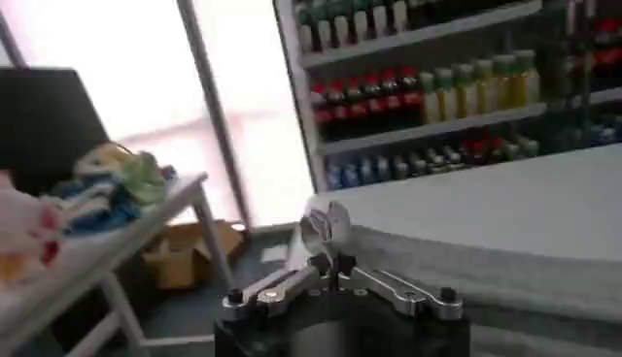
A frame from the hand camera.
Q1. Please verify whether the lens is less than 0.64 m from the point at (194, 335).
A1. no

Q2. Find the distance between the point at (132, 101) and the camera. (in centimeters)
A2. 207.9 cm

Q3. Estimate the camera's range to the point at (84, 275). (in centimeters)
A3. 60.2 cm

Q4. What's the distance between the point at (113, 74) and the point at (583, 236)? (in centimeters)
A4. 242.4 cm

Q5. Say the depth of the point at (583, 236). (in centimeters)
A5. 32.5 cm

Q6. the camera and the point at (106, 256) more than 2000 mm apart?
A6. no

